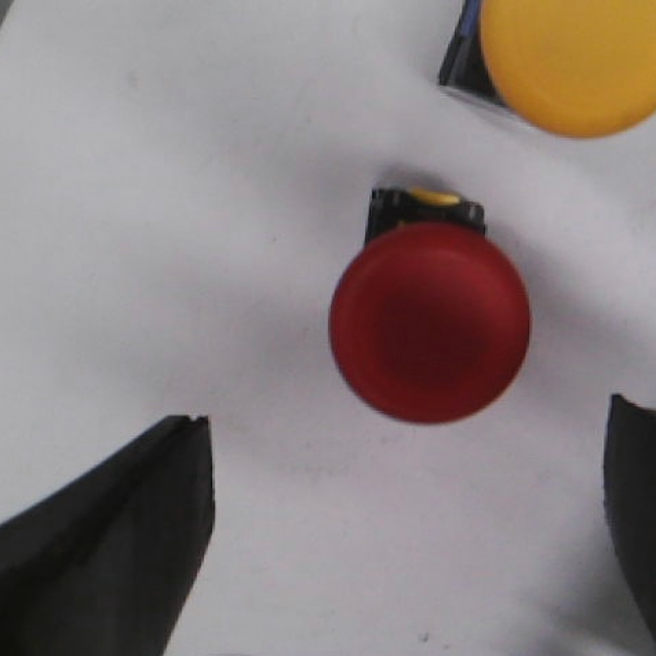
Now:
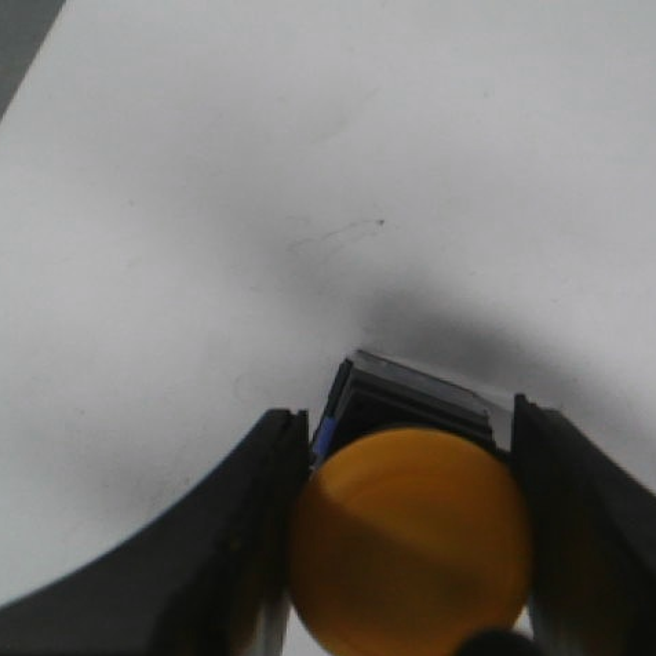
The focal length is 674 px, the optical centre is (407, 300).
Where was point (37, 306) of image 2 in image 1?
out of view
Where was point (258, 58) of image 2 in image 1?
out of view
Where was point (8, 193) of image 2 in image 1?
out of view
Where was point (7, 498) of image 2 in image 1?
[165, 125]
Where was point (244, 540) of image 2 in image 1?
on the gripper
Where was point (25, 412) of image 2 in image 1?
[180, 41]
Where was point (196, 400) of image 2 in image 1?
[335, 37]
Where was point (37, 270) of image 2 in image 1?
out of view
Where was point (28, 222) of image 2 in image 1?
out of view
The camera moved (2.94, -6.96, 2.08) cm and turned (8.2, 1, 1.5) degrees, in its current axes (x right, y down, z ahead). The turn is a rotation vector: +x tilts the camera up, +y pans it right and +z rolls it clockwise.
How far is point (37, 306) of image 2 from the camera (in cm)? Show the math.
In image 1: out of view, so can't triangulate
Depth ≈ 16.9 cm
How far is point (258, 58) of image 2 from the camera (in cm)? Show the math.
In image 1: out of view, so can't triangulate
Depth ≈ 16.6 cm
